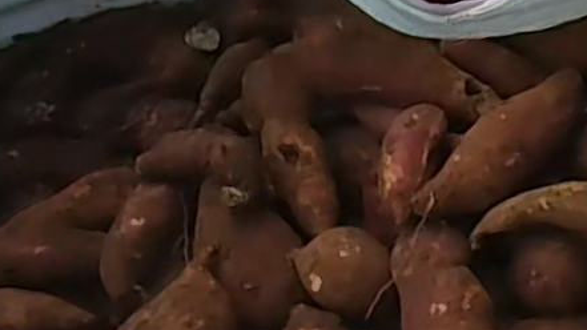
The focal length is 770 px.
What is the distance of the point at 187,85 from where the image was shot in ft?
2.802

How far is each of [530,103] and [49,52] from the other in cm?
62.2

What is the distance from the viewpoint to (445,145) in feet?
1.941

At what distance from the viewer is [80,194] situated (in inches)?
26.48

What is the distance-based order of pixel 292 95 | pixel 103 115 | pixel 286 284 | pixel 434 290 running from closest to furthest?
pixel 434 290 < pixel 286 284 < pixel 292 95 < pixel 103 115

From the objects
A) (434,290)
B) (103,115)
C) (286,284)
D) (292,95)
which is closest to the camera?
(434,290)

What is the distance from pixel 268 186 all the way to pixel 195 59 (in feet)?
0.896

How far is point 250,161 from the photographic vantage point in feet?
1.974

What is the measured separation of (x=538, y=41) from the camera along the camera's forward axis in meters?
0.628

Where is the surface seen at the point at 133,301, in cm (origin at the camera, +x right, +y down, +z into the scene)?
(-12.5, 10.7, 61.0)

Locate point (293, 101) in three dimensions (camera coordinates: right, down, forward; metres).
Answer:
(0.000, -0.052, 0.644)

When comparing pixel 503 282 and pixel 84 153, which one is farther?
pixel 84 153

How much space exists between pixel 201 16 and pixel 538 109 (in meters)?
0.526

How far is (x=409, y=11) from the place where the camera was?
37.1cm

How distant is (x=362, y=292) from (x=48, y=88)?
1.781 ft

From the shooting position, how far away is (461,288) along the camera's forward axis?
0.519 meters

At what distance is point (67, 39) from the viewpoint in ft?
3.171

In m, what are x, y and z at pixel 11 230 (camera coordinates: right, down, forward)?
(-0.260, 0.061, 0.726)

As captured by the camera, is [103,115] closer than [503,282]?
No

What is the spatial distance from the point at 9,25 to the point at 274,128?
467mm

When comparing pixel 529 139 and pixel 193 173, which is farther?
pixel 193 173

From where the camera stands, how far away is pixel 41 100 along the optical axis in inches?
36.64

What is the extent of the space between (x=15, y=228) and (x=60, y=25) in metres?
0.341
